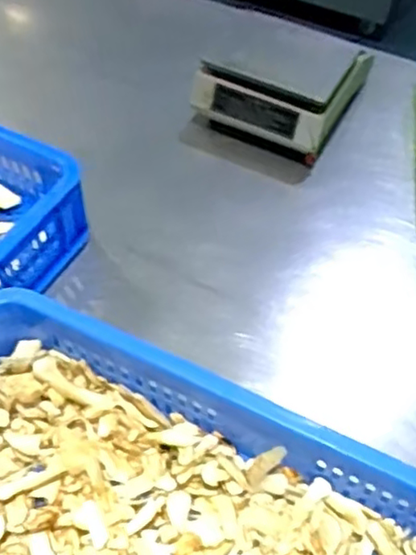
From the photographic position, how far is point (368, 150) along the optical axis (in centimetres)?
90.5

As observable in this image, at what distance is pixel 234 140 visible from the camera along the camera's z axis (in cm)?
89.4

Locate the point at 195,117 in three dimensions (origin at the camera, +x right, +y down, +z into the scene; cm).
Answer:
(-1.6, -22.0, 92.0)

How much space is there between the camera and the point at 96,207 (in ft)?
2.65

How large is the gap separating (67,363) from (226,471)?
0.619 feet

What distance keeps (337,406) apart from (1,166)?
0.50m

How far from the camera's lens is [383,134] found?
932mm

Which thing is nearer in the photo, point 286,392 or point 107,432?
point 107,432

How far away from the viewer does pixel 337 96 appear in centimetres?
87.1

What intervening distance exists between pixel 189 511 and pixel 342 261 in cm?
37.4

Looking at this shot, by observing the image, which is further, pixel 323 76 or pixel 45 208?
pixel 323 76

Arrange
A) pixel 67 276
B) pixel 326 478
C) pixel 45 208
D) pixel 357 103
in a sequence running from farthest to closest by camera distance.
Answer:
pixel 357 103, pixel 67 276, pixel 45 208, pixel 326 478

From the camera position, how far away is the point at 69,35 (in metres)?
1.11

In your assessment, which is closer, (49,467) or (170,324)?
(49,467)

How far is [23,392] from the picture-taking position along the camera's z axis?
2.015ft

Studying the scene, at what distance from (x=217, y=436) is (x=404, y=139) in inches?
21.73

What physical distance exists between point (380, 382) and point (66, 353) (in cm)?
34.0

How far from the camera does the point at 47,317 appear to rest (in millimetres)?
622

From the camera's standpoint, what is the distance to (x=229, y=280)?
0.77 m

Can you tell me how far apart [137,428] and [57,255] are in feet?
0.82

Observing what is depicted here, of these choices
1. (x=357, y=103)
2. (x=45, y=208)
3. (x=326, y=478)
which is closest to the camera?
(x=326, y=478)

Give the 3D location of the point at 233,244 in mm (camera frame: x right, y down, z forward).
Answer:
(32, -40, 792)

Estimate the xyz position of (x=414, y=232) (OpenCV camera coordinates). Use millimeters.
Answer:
(270, -58, 827)
